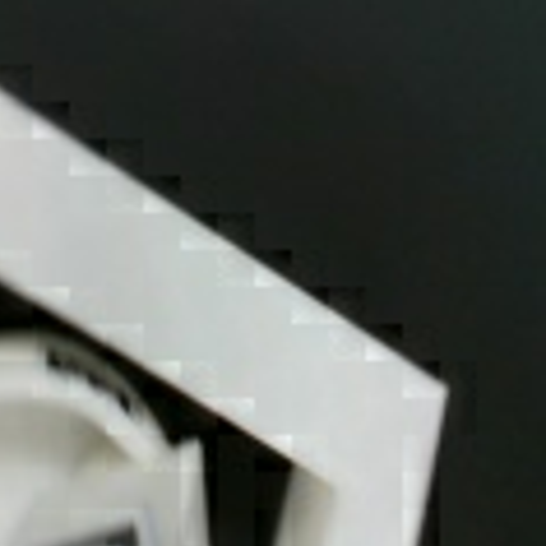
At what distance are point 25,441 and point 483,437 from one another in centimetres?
12.0

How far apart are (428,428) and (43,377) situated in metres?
0.084

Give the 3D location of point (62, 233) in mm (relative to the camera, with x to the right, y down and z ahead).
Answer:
(-43, -5, 145)

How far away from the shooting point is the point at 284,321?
0.518 ft

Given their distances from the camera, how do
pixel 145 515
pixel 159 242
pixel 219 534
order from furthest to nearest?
pixel 219 534 > pixel 159 242 > pixel 145 515

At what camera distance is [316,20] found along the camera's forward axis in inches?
7.34

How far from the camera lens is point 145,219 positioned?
0.149m

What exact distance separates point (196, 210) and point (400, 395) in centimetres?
5.5

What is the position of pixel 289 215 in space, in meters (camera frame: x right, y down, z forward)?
(0.004, -0.008, 0.187)

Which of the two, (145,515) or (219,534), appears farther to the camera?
(219,534)

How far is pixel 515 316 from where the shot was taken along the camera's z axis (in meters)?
0.205

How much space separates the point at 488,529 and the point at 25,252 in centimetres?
13.1

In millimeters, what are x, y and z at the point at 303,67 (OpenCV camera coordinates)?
(7, -29, 186)

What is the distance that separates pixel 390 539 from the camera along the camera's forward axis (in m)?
0.168

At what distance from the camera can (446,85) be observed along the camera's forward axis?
0.196m

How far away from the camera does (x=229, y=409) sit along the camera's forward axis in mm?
156

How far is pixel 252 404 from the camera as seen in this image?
157 mm

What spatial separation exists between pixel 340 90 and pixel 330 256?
0.024 m

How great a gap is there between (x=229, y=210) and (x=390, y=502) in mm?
55

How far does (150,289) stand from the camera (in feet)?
0.492

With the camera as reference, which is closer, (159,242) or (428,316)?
(159,242)

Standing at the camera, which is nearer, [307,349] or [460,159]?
[307,349]

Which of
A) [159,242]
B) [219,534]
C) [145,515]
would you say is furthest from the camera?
[219,534]
